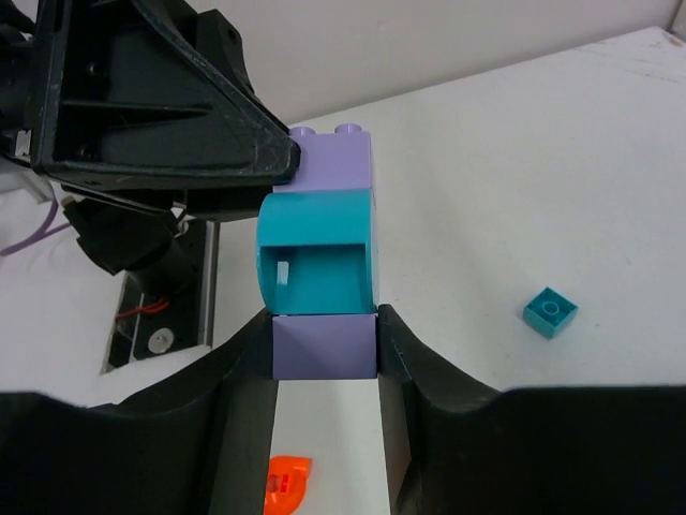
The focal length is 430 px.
Can I get the width of the small turquoise brick at (549, 313)? Answer: 3.7 centimetres.
i need the depth for the small purple brick at (315, 346) Answer: 12.7 centimetres.
